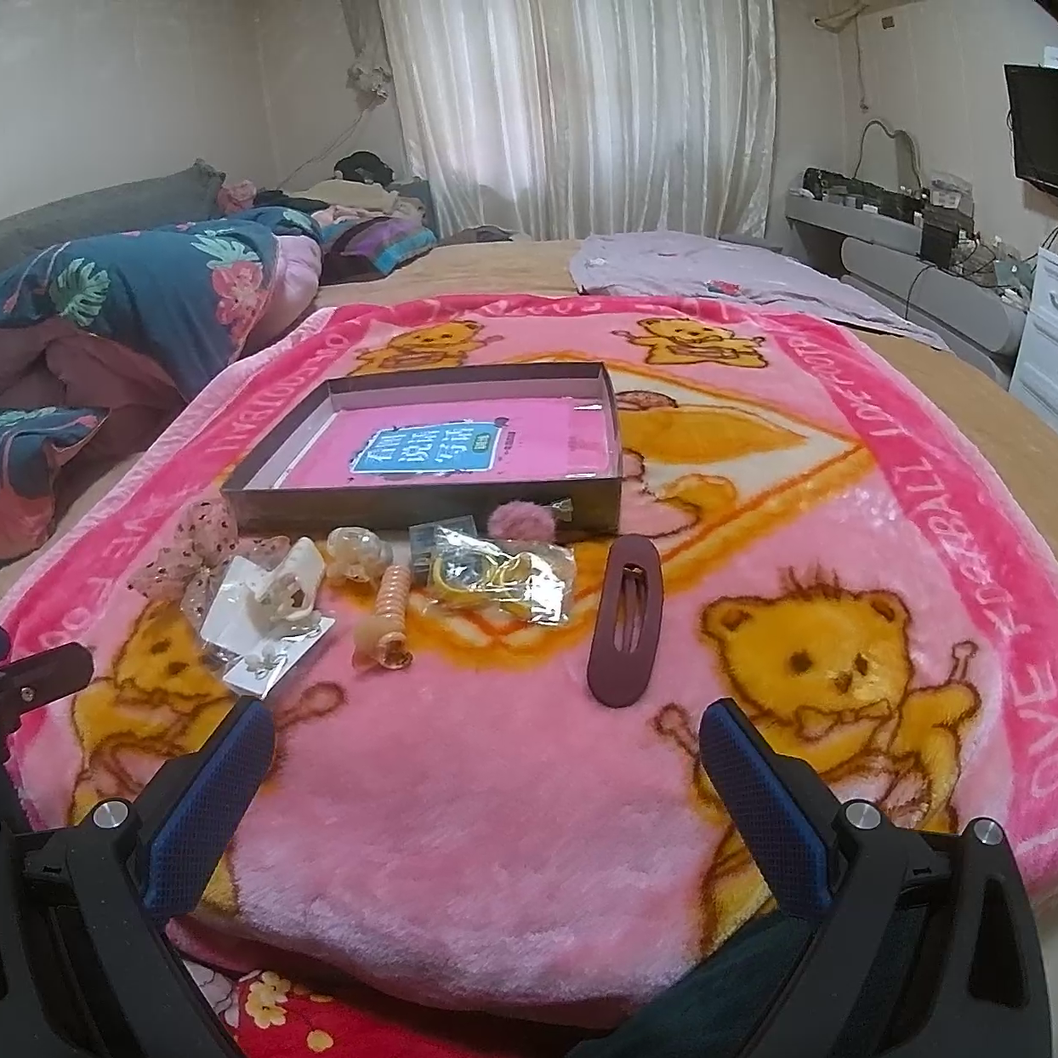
How far should the jaws open to grab the maroon clip near [627, 630]? Use cm. Answer: 3.4
How far away from the viewer does the shallow dark box near [407, 511] sit? Use cm. Answer: 35.2
Let me check the distance from the pink blanket near [833, 528] to the earring card near [263, 660]. Use cm. Answer: 38.0
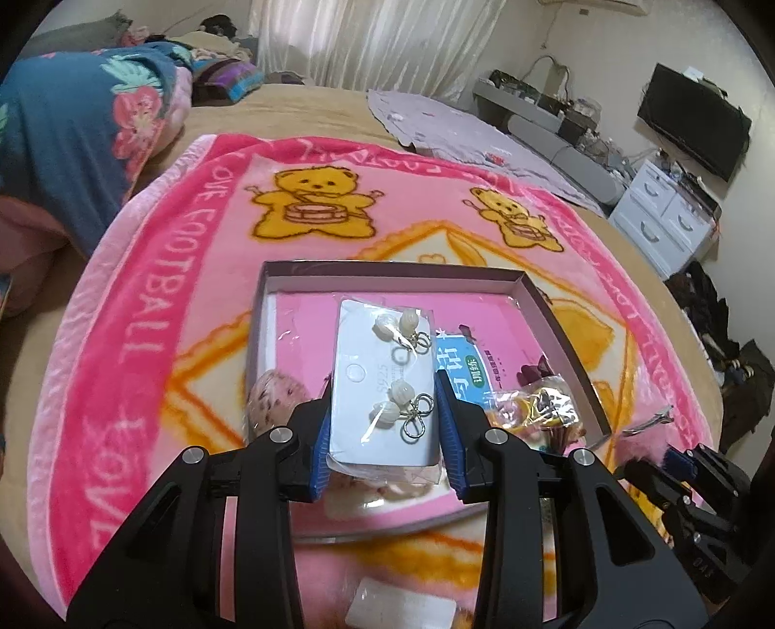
How far should the jaws open to grab the white earring card near [382, 382]? Use cm. Answer: 3.6
How far away from the viewer does the white earring card near [382, 382] sit? Use cm. Answer: 10.4
Let me check the distance from the shallow box near [392, 271] to the white earring card near [382, 382]. Use cm. Answer: 20.6
